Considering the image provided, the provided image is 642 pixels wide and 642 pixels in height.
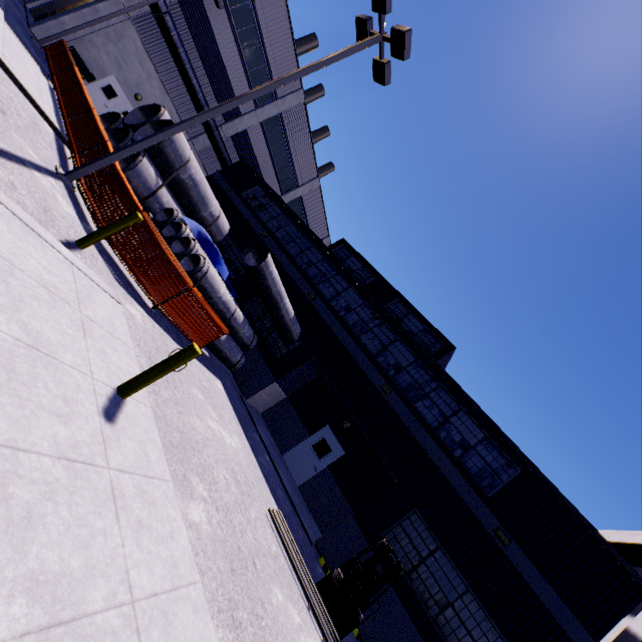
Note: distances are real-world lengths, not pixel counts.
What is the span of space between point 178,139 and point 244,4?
49.7 feet

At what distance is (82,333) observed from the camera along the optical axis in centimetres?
446

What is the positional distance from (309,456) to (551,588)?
354 inches

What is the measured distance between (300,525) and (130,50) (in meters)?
27.4

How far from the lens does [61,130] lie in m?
10.0

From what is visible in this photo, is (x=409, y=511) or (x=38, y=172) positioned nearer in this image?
(x=38, y=172)

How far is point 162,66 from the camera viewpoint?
2094 cm

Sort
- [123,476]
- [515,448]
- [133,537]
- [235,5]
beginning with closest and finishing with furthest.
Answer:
[133,537], [123,476], [515,448], [235,5]

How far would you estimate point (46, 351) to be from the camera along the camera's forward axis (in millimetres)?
3551

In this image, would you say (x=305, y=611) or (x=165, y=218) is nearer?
(x=305, y=611)

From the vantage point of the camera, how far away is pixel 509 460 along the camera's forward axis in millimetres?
11469

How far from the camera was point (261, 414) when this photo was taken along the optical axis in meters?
15.8

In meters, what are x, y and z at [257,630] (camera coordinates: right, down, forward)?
(-0.92, 4.46, 4.62)

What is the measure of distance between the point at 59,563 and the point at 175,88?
91.0ft

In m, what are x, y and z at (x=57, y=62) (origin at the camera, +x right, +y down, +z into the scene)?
(-12.67, -12.43, 15.45)

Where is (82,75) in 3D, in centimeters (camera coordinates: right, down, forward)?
(-1360, -1400, 1833)

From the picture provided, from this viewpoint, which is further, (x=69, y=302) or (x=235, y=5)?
(x=235, y=5)

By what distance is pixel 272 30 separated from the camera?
22.7 meters

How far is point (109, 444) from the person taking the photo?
365 cm

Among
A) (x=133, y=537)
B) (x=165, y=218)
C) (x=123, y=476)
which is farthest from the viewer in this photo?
(x=165, y=218)

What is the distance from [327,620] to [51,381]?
7708 mm

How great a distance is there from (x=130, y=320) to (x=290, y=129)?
27.1 meters

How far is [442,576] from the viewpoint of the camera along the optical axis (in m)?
10.1
